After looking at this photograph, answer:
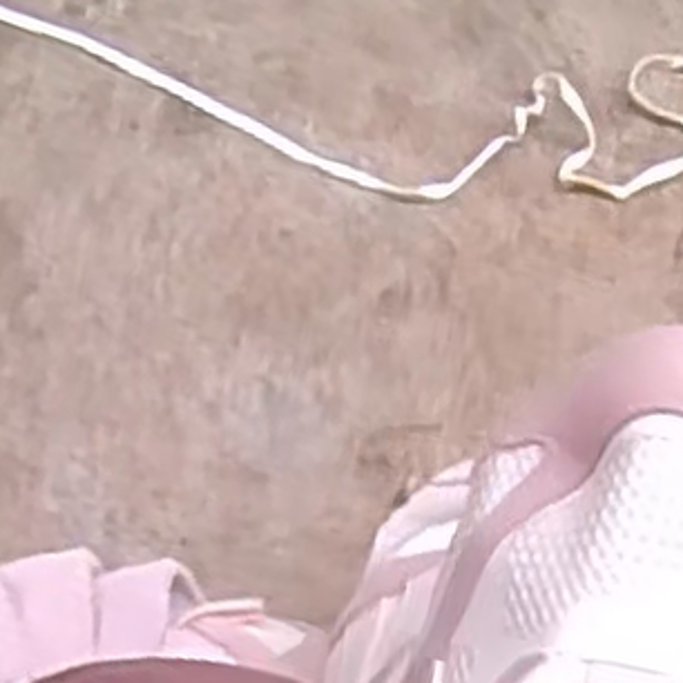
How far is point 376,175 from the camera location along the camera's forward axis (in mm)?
919

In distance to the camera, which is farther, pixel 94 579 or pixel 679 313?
pixel 679 313

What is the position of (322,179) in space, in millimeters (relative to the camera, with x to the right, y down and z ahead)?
(-12, -100, 918)

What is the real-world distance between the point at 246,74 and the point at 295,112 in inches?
1.77

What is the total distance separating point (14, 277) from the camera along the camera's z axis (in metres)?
0.888

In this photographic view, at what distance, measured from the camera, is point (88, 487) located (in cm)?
83.0

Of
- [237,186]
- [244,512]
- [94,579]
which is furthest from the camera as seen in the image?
[237,186]

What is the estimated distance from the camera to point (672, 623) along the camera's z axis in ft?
1.040

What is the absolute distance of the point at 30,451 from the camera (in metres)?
0.841

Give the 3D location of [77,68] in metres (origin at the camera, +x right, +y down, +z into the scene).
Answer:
(-0.170, -0.176, 0.965)

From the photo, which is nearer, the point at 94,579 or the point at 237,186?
the point at 94,579

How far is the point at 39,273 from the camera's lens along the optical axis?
0.889 meters

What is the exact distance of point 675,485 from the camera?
0.328m

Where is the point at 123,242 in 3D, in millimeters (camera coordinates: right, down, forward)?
(-131, -60, 903)

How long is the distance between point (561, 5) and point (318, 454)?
1.160 feet

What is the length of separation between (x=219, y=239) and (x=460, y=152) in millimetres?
158

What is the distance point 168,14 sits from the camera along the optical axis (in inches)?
38.82

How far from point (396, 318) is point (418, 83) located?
0.560ft

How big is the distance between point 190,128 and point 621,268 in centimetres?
28.4

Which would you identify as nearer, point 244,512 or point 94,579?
point 94,579

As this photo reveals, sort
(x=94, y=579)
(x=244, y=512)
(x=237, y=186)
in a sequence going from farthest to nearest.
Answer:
(x=237, y=186), (x=244, y=512), (x=94, y=579)

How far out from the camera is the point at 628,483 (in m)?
0.330

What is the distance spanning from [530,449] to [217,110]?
0.618m
